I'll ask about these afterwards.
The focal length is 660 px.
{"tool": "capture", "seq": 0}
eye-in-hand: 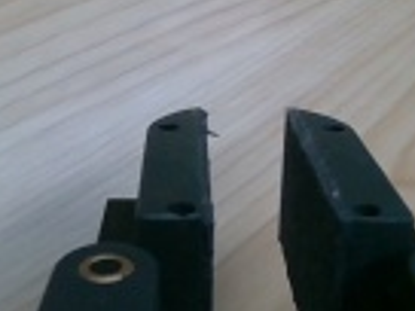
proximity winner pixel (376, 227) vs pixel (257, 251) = Pixel (376, 227).
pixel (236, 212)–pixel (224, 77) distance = 0.033 meters.
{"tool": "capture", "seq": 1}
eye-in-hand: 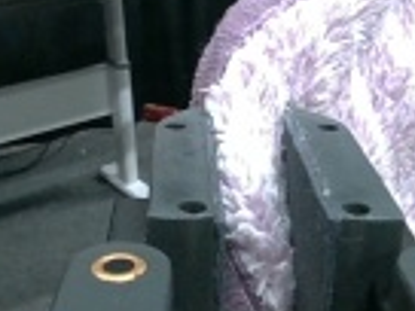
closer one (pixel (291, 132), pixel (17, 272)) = Pixel (291, 132).
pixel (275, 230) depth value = 0.095 meters.
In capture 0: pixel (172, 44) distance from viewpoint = 0.152 meters.
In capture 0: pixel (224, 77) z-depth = 0.152 meters.
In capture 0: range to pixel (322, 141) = 0.094 meters.
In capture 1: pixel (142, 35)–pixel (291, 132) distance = 2.263 meters.
